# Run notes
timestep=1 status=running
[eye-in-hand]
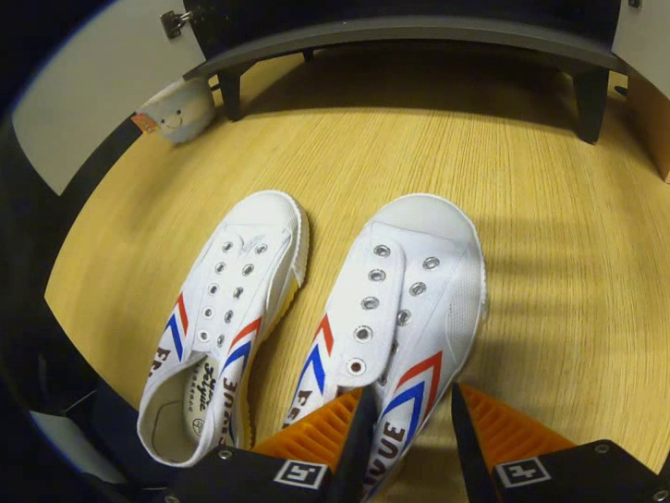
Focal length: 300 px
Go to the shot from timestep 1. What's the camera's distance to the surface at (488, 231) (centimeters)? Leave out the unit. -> 18.4
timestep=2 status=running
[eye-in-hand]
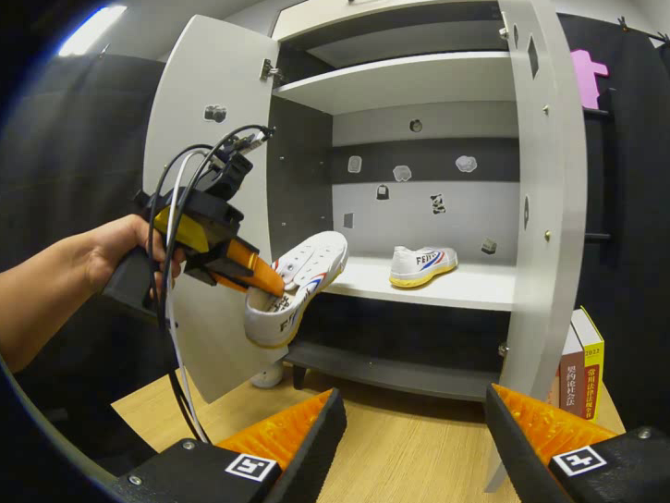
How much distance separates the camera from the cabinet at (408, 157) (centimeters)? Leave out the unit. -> 71.9
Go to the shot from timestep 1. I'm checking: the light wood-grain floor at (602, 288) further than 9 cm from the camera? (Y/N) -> Y
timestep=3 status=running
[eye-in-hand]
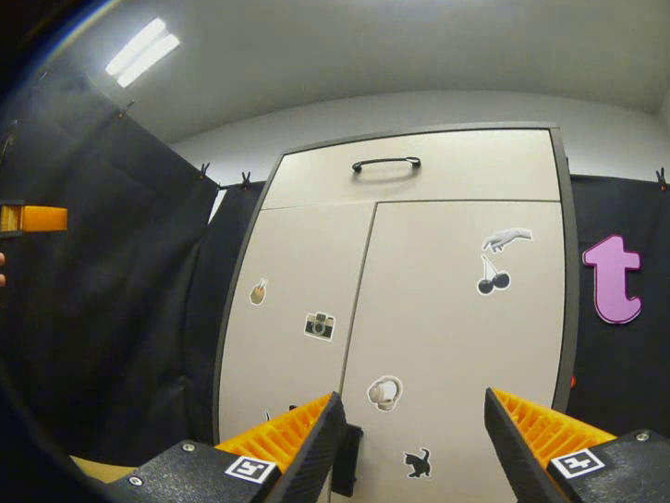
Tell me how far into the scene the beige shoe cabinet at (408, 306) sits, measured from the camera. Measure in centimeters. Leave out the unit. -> 30.3
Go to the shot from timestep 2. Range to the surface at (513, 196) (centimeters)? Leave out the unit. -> 60.1
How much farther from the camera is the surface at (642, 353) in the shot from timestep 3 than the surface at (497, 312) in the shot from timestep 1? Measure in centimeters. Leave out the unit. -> 17.3
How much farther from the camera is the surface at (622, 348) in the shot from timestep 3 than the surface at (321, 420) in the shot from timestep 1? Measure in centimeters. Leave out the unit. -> 26.5
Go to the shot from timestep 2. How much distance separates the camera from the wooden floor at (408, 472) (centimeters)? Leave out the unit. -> 39.5
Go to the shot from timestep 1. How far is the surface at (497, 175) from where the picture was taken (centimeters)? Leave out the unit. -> 20.6
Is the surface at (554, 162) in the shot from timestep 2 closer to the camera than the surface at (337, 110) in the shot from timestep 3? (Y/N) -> Y
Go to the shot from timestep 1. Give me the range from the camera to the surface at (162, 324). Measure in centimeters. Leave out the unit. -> 22.2
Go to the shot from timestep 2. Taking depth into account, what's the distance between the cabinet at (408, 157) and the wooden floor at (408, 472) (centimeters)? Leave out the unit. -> 82.5
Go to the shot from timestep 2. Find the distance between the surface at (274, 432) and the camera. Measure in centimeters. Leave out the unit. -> 10.3
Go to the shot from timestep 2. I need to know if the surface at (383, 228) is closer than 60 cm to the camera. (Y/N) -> N
